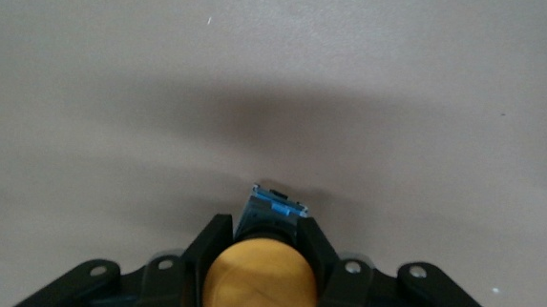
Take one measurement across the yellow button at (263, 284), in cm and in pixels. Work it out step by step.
Real span ≈ 3.2 cm
Endpoints: (204, 284), (315, 284)
Apparent span = 315 − 204 = 111 px
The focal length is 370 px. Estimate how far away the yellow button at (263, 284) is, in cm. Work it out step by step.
Depth = focal length × real span / apparent span = 370 × 3.2 / 111 = 10.7 cm
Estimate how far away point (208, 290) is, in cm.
9.5
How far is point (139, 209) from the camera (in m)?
0.215
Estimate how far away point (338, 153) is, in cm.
21.0
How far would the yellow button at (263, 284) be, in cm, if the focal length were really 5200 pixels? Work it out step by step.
Depth = focal length × real span / apparent span = 5200 × 3.2 / 111 = 149.9 cm
